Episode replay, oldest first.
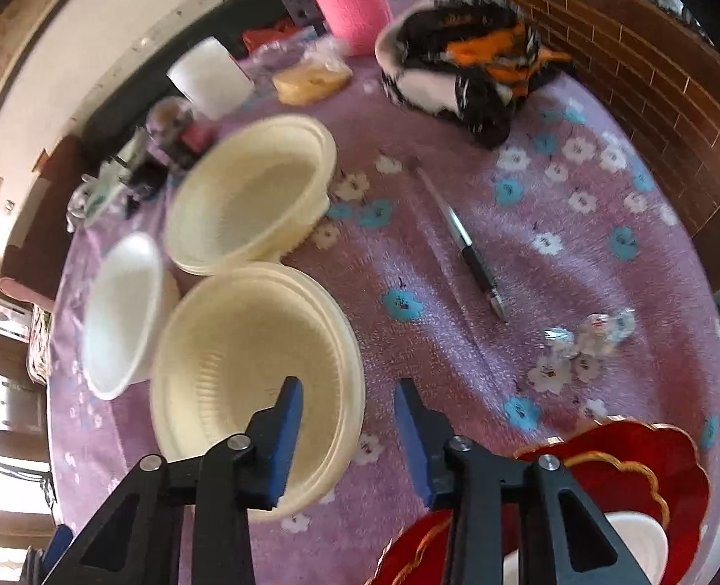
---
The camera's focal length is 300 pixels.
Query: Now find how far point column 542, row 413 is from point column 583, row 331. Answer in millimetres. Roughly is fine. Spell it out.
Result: Fifty millimetres.
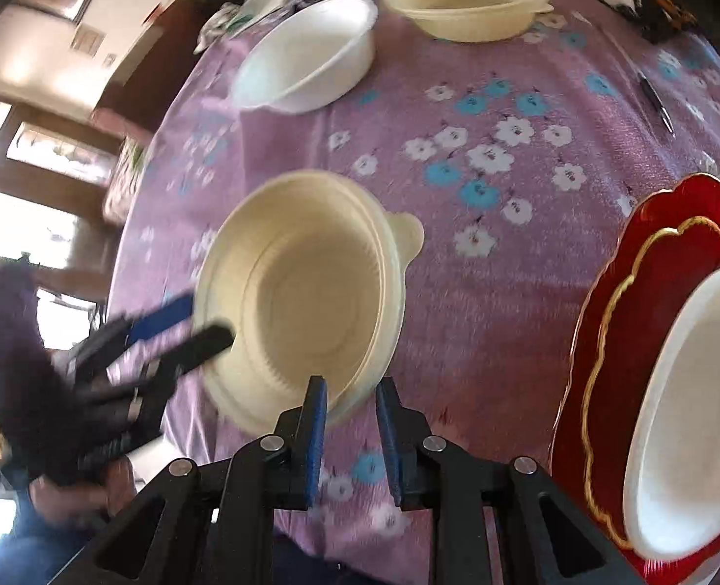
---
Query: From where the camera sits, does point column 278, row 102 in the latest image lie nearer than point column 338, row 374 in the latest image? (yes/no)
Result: No.
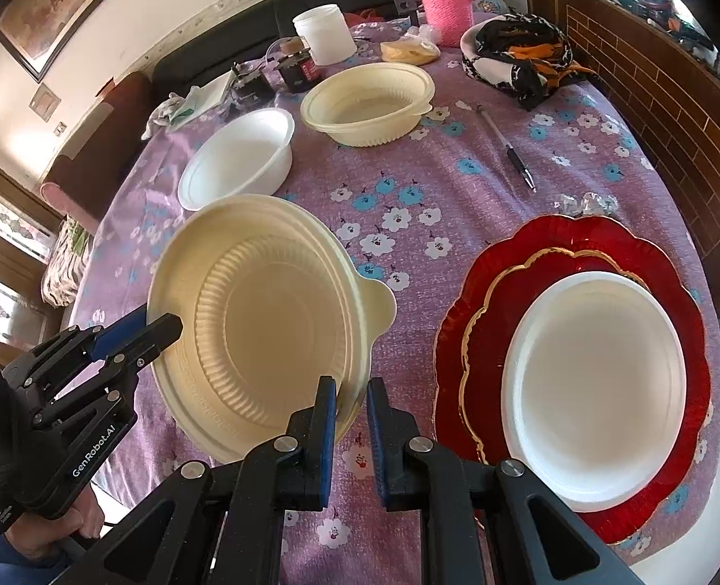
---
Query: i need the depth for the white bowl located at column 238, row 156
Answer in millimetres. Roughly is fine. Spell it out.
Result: Three hundred thirty-four millimetres.
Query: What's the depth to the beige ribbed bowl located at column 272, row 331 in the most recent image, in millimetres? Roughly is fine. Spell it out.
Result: One hundred sixty-eight millimetres.
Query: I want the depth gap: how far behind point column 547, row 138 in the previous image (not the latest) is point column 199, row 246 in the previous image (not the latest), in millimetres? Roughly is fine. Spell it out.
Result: One hundred thirty-six millimetres.
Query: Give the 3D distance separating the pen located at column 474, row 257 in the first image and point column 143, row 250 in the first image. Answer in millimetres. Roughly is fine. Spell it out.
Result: Two hundred sixty-three millimetres.
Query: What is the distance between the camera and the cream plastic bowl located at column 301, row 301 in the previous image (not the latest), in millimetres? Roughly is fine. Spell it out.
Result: One hundred eighty-three millimetres.
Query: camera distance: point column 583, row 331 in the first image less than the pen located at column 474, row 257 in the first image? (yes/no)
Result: Yes.
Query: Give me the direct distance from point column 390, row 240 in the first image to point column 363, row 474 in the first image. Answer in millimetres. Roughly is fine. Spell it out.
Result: One hundred forty-five millimetres.
